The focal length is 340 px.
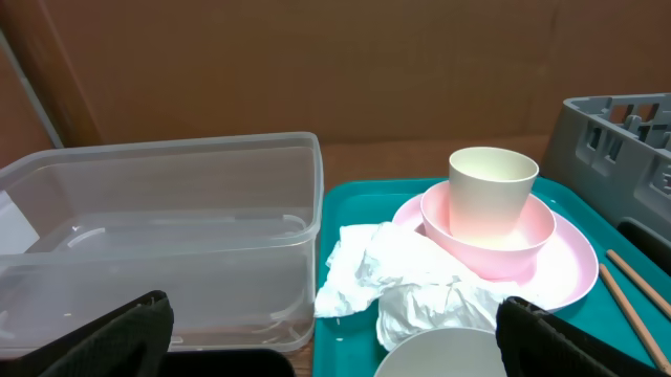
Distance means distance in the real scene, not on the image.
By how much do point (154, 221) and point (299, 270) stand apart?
25.3 cm

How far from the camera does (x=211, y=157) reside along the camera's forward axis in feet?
1.264

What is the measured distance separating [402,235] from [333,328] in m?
0.098

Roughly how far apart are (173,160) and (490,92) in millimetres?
496

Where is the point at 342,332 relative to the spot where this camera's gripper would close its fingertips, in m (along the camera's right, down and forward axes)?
(0.006, 0.081, 0.179)

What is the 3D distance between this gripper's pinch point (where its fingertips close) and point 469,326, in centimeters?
16.5

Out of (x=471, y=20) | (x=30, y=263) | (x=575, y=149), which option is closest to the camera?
(x=30, y=263)

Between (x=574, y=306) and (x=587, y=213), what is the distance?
144 mm

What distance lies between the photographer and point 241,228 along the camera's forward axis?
1.320ft

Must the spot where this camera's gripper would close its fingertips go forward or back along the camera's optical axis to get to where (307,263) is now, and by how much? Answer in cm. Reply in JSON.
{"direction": "forward", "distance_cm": 15.8}

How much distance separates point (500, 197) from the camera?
28.8cm

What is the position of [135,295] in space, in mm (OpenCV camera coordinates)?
(-164, 87, 276)

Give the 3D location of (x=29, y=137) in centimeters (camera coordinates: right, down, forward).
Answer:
(-50.8, -8.7, 55.8)

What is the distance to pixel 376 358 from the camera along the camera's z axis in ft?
0.830

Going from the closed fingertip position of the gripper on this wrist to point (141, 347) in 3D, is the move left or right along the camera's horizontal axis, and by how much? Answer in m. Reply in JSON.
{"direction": "left", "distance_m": 0.046}

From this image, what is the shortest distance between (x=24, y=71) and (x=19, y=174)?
1.095 ft

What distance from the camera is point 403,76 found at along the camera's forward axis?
1.832ft

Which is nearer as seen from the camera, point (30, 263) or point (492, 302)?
point (492, 302)

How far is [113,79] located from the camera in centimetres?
56.9

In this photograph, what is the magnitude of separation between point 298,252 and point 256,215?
0.197m

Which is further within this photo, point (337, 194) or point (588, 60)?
point (588, 60)

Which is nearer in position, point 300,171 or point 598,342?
point 598,342

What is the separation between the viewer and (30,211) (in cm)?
36.6

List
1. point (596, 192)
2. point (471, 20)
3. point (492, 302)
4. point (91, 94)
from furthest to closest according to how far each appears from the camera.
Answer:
point (91, 94) → point (471, 20) → point (596, 192) → point (492, 302)

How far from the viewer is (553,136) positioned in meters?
0.462

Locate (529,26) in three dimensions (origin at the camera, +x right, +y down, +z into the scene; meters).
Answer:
(0.297, -0.251, 0.517)

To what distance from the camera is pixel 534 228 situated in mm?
316
